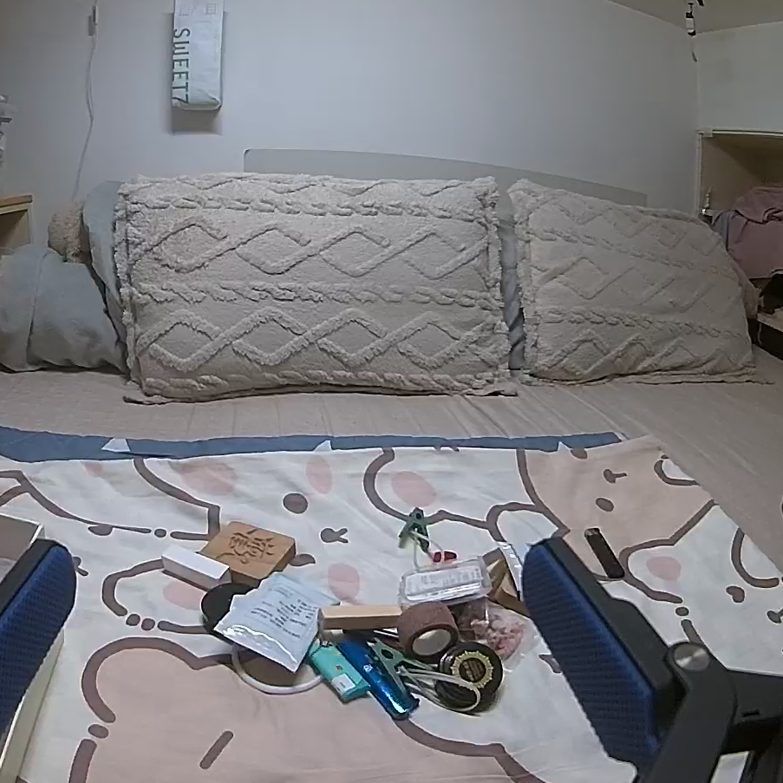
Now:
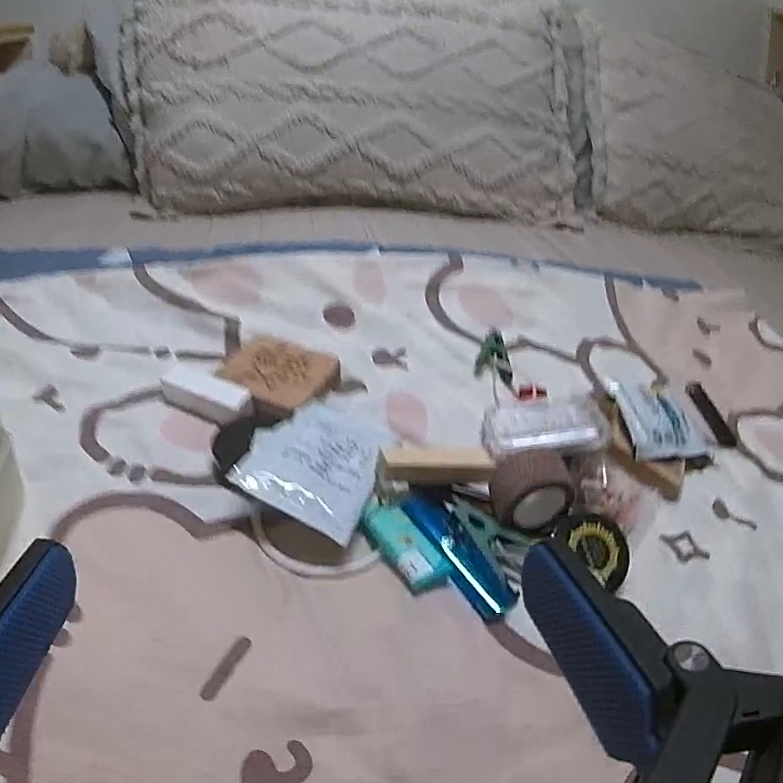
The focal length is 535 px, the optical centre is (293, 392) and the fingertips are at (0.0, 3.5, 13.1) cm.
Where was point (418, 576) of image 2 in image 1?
[346, 690]
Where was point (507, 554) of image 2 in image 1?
[410, 674]
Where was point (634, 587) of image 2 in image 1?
[511, 692]
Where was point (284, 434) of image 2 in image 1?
[253, 597]
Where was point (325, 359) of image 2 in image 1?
[284, 540]
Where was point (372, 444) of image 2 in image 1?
[316, 604]
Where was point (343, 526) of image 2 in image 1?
[294, 660]
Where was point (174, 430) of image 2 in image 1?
[173, 593]
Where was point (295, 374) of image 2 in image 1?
[261, 552]
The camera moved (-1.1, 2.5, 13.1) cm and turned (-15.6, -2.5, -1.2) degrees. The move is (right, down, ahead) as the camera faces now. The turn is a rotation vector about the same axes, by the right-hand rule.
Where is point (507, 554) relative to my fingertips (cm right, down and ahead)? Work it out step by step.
Match in image 1: (410, 674)
Lens distortion: significant, but it mostly cancels in the depth
With the camera's turn undone = (410, 674) rotated by (15.6, 2.5, 1.2) degrees = (418, 512)
Shift in x = 418 - 507 = -89 px
Pixels from centre = 418 - 293 = 125 px
Depth = (focal length * move right - pixels from centre * move ahead) / shift = (535 * (-1.1) - 125 * 13.1) / (-89) = (-588.5 - 1637.5) / (-89) = -2226 / (-89) = 25.0 cm
Right of the camera ~ 11.0 cm
Down from the camera ~ 8.4 cm
Offset = (right, down, depth) - fingertips = (11.0, 8.4, 25.0) - (0.0, 3.5, 13.1) = (11.0, 4.9, 11.9) cm
Between the fingers? no
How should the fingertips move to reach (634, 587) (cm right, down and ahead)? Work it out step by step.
Match in image 1: (511, 692)
Lens distortion: too large to triangulate
Estimated depth ~ 22.6 cm
Right of the camera ~ 17.9 cm
Down from the camera ~ 10.3 cm
Offset = (right, down, depth) - fingertips = (17.9, 10.3, 22.6) - (0.0, 3.5, 13.1) = (17.9, 6.8, 9.5) cm
Between the fingers? no
